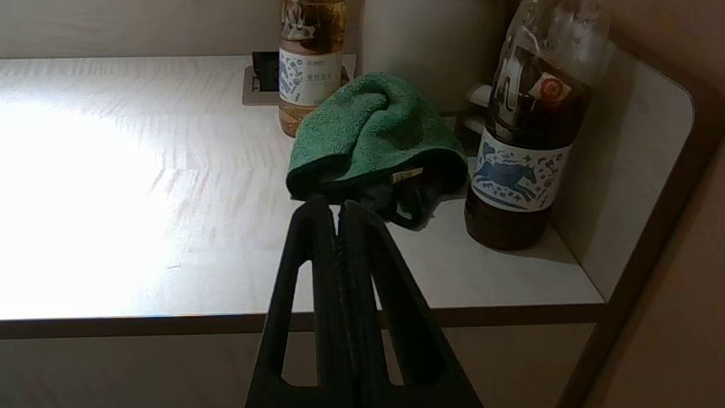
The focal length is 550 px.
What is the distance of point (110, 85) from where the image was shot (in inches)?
26.10

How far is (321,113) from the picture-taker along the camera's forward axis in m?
0.51

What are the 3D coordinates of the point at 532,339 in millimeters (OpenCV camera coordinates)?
(127, 103, 423)

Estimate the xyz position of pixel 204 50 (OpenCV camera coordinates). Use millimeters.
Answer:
(-226, -217, 765)

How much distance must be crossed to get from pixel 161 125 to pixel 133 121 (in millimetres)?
34

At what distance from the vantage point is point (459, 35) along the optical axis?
50.7 cm

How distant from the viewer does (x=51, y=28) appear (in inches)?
28.07

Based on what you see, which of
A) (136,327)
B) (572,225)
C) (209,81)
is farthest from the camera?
(209,81)

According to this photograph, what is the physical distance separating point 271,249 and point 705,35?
0.31m

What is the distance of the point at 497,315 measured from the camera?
1.326 ft

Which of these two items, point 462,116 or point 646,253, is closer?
point 646,253

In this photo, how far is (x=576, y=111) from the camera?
0.38 m

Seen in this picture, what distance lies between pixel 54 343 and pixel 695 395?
42.9 cm

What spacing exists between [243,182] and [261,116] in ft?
0.46

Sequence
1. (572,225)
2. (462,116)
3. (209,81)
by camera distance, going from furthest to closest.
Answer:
(209,81)
(462,116)
(572,225)

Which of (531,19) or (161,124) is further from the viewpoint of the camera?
(161,124)

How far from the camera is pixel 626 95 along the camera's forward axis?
1.260ft

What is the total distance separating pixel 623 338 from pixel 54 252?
44.5 centimetres

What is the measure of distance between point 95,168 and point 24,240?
11.6 centimetres

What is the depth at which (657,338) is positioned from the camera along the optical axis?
0.40m

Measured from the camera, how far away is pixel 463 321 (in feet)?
1.32

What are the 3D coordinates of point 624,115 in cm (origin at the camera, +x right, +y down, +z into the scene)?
(17.1, -5.8, 38.6)
